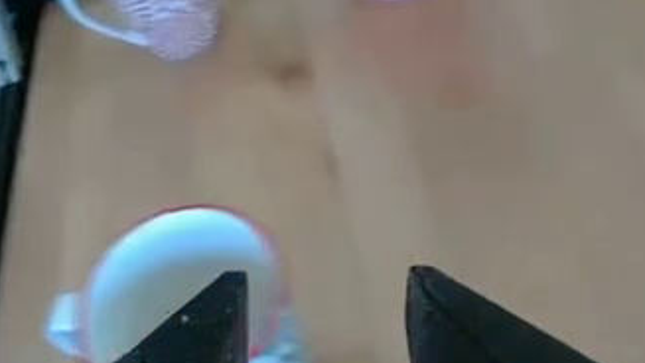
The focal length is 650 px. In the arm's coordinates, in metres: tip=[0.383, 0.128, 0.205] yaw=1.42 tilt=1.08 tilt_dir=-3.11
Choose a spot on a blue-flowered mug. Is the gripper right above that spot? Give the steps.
Blue-flowered mug: at (192, 243)
Spot straight below the gripper: below the image
Offset right in the image ~ -0.079 m
Offset up in the image ~ 0.101 m
Image right, in the arm's axes = (cos(yaw), sin(yaw)) = (cos(1.42), sin(1.42)) = (0.150, 0.989)
Image up, in the arm's axes = (-sin(yaw), cos(yaw)) = (-0.989, 0.150)
Move = offset right * image right + offset up * image up = -0.079 * (0.150, 0.989) + 0.101 * (-0.989, 0.150) = (-0.112, -0.063) m
New position = tip + move = (0.383, 0.128) + (-0.112, -0.063) = (0.271, 0.065) m
Length of the move = sqrt((-0.112)**2 + (-0.063)**2) = 0.129 m
Lined up (within 0.02 m)? 0.129 >= 0.02, so no
